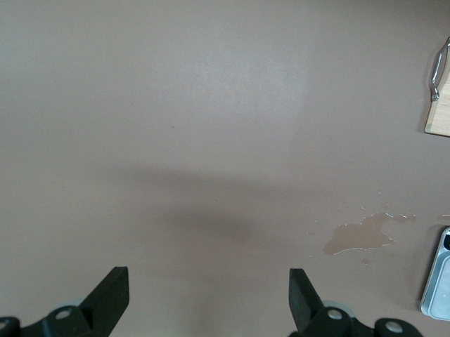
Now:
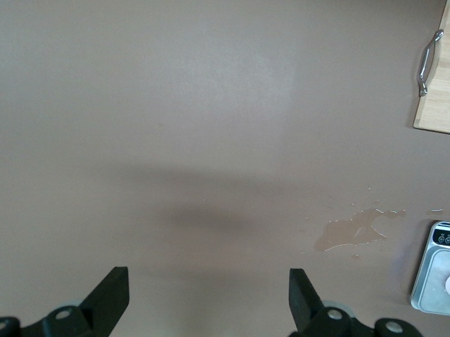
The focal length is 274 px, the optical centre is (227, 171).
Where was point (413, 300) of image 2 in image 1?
[423, 307]
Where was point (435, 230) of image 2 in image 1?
[446, 236]
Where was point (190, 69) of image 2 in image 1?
[203, 72]
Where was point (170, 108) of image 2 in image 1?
[182, 110]
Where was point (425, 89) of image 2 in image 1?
[436, 94]
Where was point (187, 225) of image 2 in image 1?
[197, 226]
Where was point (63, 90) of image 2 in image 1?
[78, 92]
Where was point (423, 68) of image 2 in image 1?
[435, 73]
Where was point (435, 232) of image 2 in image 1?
[446, 237]
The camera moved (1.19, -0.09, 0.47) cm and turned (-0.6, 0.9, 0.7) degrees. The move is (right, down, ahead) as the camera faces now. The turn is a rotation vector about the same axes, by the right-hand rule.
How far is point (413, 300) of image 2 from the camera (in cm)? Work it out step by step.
Match in image 1: (423, 307)
Lens distortion: small
With the camera's turn undone = (423, 307) rotated by (0.6, -0.9, -0.7) degrees = (417, 300)
Disparity in x = 417 − 413 = 4 px, too small to triangulate
Depth by eye ≈ 57.2 cm
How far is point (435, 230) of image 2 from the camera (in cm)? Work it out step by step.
Match in image 1: (446, 236)
Lens distortion: small
With the camera's turn undone = (446, 236) rotated by (0.6, -0.9, -0.7) degrees = (439, 230)
Disparity in x = 439 − 435 = 4 px, too small to triangulate
Depth by eye ≈ 54.8 cm
